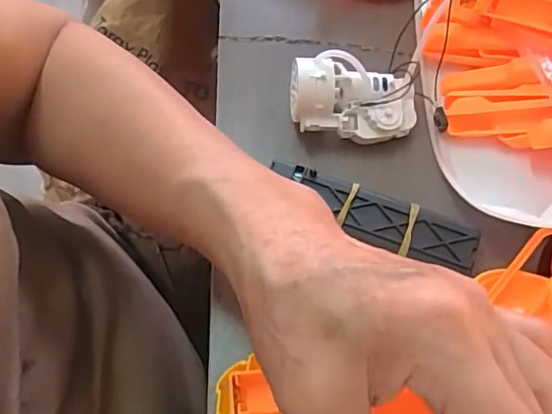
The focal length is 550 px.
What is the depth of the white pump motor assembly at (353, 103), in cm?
31.0
